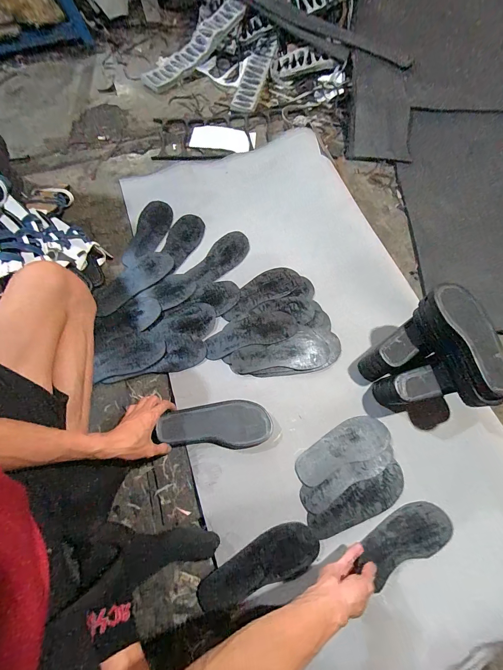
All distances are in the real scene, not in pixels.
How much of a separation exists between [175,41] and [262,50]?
40.5 cm

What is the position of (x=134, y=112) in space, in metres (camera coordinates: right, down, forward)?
(-0.436, -0.829, 1.092)

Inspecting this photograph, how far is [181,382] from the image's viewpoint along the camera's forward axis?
70.1 cm

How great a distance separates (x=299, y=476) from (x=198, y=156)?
1058 mm

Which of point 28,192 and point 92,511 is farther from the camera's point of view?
point 28,192

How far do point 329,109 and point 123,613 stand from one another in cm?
162.0

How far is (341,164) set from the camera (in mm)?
1061

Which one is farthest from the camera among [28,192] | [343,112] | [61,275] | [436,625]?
[343,112]

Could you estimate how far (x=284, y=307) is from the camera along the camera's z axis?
0.802m

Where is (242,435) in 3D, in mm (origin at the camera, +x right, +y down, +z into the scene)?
(-19, 216, 627)

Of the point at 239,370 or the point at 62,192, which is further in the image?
the point at 62,192

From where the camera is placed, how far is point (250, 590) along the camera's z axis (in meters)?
0.559

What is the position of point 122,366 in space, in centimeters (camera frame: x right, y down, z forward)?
(-31.2, 7.7, 70.5)

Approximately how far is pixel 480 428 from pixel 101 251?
3.457 ft

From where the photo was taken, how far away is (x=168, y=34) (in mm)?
1364

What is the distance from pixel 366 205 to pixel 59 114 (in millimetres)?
1181

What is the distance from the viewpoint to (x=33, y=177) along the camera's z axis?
2.838ft

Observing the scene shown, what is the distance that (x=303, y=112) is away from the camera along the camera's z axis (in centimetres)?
116.2

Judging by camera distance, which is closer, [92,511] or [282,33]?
[92,511]

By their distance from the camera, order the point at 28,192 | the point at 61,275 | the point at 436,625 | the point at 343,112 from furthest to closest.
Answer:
the point at 343,112 → the point at 28,192 → the point at 436,625 → the point at 61,275

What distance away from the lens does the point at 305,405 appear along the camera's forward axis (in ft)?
2.301

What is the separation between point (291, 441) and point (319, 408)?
107mm

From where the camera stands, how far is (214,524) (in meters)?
0.573
